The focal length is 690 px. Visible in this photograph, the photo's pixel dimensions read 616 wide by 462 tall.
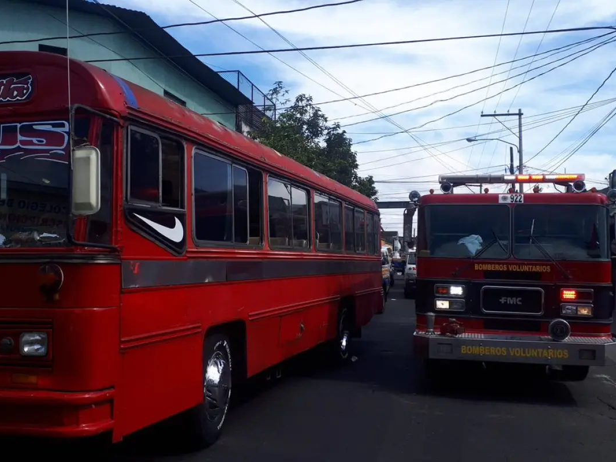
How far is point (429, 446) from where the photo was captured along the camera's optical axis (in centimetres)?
679

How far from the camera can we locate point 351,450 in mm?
6575

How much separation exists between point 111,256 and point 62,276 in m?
0.37

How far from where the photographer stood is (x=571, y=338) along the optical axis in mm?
8749

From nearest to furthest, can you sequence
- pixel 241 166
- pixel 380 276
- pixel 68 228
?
pixel 68 228, pixel 241 166, pixel 380 276

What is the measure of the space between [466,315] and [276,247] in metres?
2.68

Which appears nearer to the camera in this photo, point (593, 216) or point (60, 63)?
point (60, 63)

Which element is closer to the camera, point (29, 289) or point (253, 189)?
point (29, 289)

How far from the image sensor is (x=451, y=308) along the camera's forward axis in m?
9.14

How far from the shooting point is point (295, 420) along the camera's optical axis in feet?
25.2

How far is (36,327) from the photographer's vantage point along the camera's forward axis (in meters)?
4.68

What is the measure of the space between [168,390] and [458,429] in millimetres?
3418

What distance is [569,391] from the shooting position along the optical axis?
32.1 feet

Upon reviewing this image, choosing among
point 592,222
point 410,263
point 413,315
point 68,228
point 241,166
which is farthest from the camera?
point 410,263

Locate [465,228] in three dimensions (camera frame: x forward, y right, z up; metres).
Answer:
(9.43, 2.14, 0.04)

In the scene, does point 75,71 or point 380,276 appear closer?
point 75,71

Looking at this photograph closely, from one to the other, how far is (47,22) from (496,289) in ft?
39.9

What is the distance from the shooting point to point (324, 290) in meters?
10.5

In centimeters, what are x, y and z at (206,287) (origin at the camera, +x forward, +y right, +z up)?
(633, -92, -52)

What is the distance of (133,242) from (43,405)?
1286 millimetres

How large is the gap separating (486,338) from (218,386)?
3725 mm

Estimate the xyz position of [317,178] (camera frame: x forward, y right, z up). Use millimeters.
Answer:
(10664, 151, 803)

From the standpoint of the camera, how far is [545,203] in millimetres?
9288
